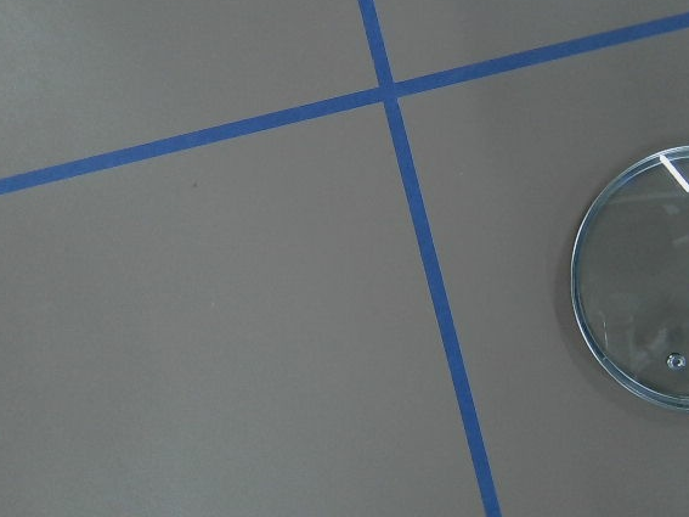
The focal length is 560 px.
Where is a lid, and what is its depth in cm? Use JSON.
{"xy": [660, 243], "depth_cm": 37.5}
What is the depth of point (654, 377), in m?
0.37
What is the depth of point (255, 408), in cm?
37.4
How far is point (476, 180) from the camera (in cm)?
37.7
